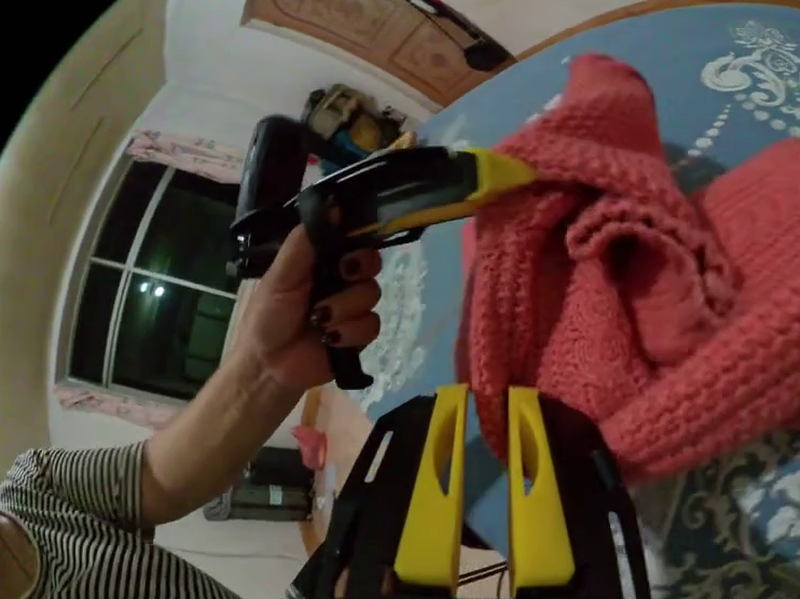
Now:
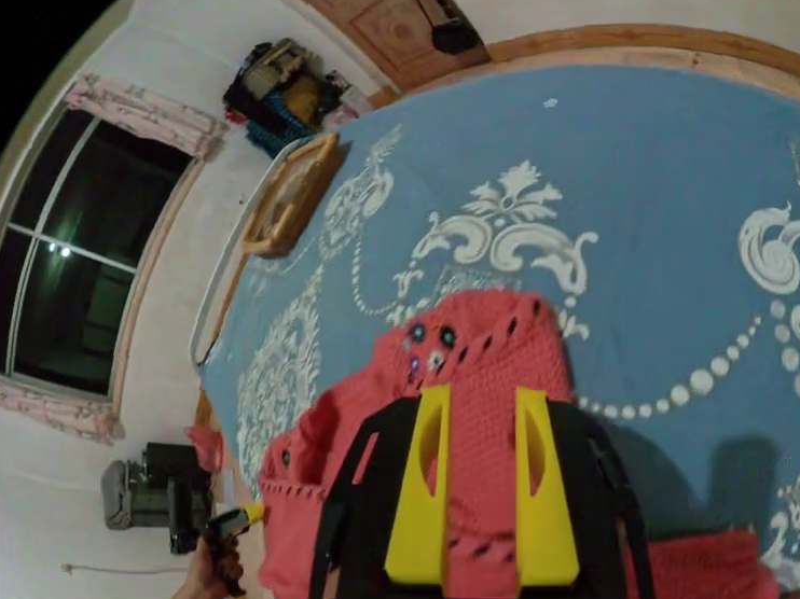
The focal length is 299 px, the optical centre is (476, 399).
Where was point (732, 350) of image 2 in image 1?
[718, 121]
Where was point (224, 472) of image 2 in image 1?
[327, 467]
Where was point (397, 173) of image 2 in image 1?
[474, 139]
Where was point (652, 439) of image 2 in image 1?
[686, 175]
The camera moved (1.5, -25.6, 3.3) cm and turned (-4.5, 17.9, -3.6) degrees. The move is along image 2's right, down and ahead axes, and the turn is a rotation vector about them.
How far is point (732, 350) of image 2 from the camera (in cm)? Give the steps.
Same point in image 1: (718, 121)
Lens distortion: too large to triangulate
Depth by eye ≈ 18.4 cm
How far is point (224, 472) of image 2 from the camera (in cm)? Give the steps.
Same point in image 1: (327, 467)
Lens distortion: too large to triangulate
Depth by eye ≈ 194.9 cm
